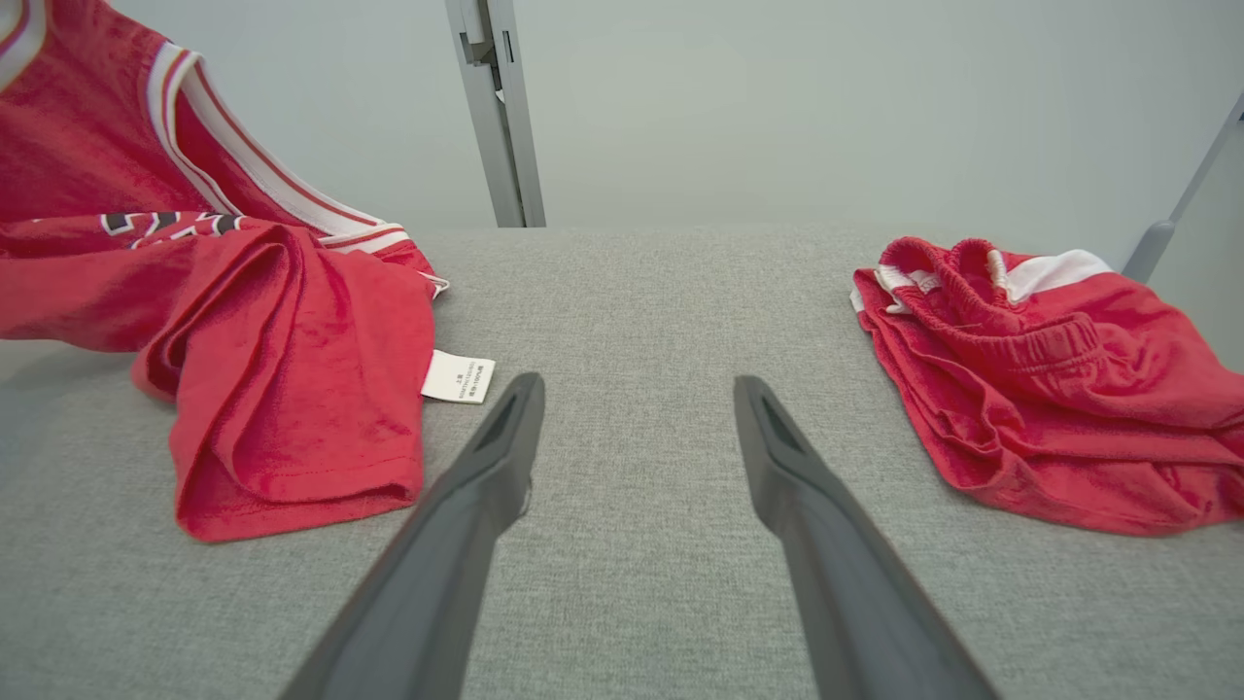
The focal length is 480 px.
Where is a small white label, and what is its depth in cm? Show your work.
Location: (460, 375)
Opposite edges: (428, 373), (488, 384)
Size in pixels = √((488 - 428)² + (384 - 373)²) = 61 px
Physical size ≈ 3.0 cm
Distance from the camera = focal length · physical size / size in pixels = 480 · 3.0 / 61 = 23.6 cm
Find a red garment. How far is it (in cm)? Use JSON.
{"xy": [1073, 397], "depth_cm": 18.5}
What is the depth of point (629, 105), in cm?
63.6
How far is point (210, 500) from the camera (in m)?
0.187
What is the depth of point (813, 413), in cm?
22.4
